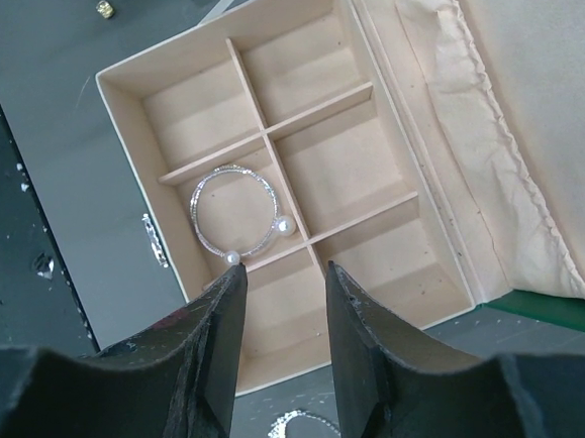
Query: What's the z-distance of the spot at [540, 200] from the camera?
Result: 18.2 centimetres
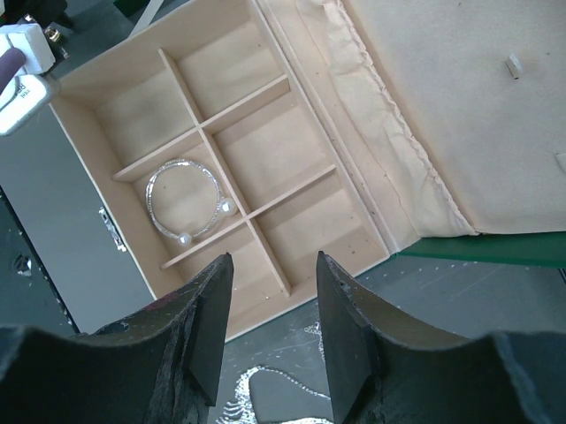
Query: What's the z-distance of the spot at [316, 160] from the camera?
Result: 29.5 centimetres
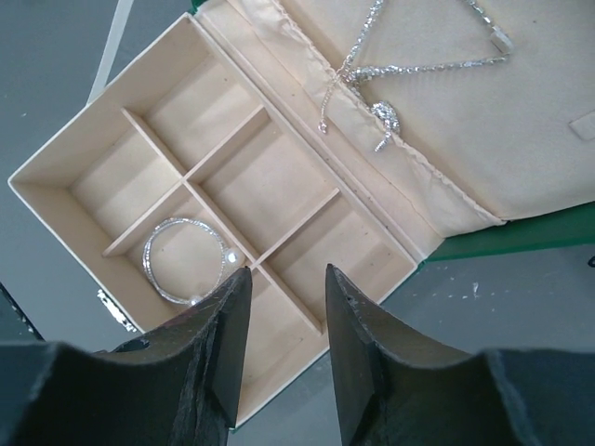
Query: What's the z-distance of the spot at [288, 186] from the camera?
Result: 29.1 centimetres
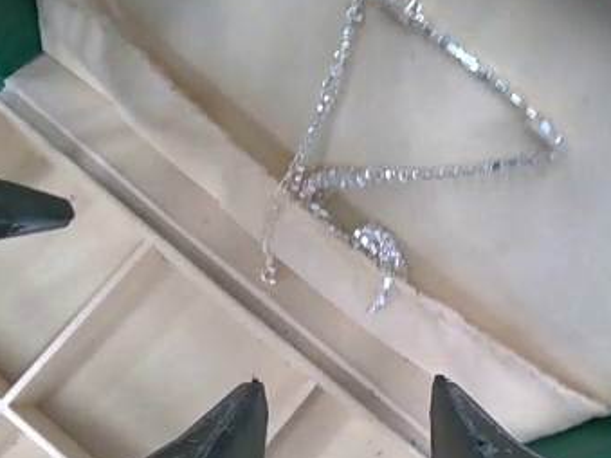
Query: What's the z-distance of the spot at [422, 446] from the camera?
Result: 23.9 centimetres
